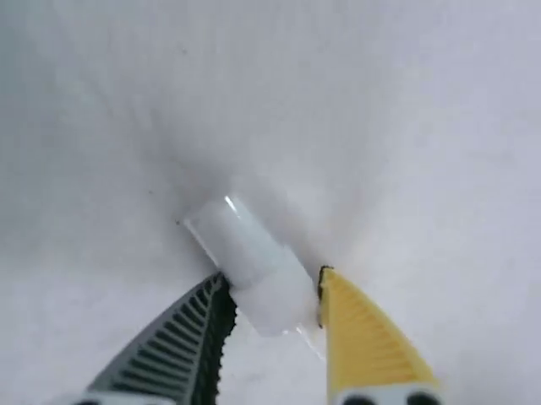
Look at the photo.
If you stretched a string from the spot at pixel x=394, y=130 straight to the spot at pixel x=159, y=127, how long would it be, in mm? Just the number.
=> 76
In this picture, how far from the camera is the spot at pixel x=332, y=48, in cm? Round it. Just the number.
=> 12
